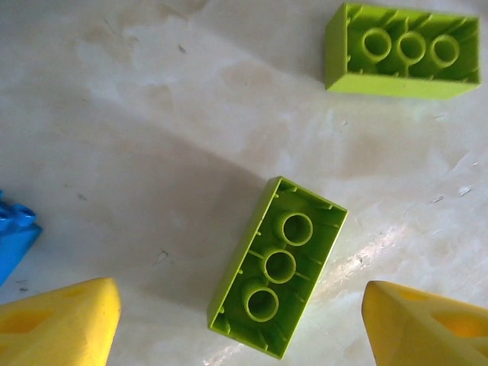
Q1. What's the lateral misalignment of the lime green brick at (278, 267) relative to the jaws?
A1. About 1.6 centimeters right.

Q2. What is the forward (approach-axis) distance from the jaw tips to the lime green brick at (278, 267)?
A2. 2.8 centimeters forward.

